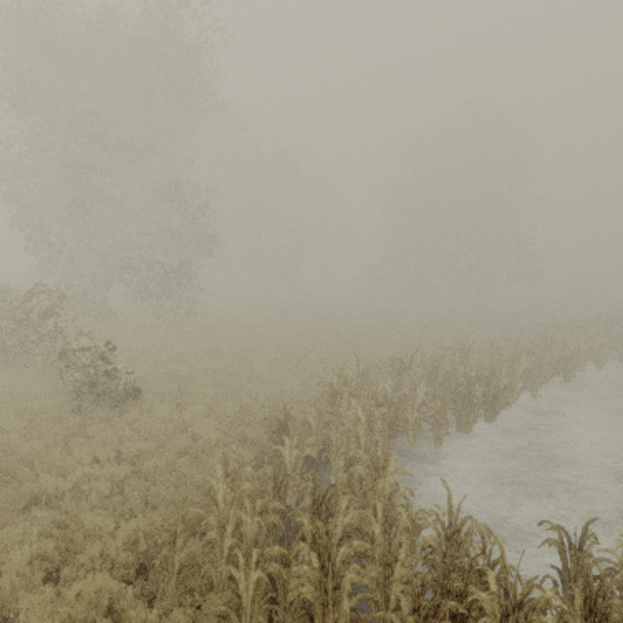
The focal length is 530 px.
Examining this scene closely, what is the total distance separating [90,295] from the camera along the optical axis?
2622cm

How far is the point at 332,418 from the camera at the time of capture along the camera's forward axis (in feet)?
43.6

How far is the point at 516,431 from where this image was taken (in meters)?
17.0

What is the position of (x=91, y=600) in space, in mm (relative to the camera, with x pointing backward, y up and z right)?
(-7009, -3704, -2877)

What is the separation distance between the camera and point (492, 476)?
13.6 meters

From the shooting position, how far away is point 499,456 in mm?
14896

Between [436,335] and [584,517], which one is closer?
[584,517]

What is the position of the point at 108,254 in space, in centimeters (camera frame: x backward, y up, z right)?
(-2847, 326, -1146)

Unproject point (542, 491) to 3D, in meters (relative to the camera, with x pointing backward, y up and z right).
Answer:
(-13.13, -3.92, 5.07)

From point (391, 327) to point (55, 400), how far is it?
22163 mm

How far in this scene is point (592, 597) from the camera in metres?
5.87

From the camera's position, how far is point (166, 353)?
2113 cm

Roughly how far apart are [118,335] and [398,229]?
3107 centimetres

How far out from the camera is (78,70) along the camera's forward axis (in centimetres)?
2621

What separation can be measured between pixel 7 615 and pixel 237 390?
31.7ft

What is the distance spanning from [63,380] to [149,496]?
5251 millimetres

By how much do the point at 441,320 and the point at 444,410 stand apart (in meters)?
23.5

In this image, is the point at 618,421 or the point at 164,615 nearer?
the point at 164,615

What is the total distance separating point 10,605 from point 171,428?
654 cm

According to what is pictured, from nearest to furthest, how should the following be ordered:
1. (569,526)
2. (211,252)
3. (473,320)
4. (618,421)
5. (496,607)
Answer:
1. (496,607)
2. (569,526)
3. (618,421)
4. (211,252)
5. (473,320)

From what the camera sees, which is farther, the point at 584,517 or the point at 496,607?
the point at 584,517

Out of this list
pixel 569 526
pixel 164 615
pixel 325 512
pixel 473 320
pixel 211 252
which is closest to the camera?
pixel 164 615
